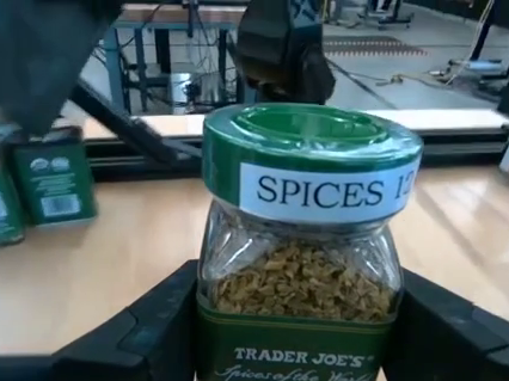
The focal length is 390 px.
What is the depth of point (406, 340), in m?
0.080
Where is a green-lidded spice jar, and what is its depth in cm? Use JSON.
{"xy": [310, 166], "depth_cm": 6.5}
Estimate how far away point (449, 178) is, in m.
0.440
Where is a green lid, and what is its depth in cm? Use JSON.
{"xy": [281, 147], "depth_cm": 6.7}
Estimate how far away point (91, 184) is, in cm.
35.3
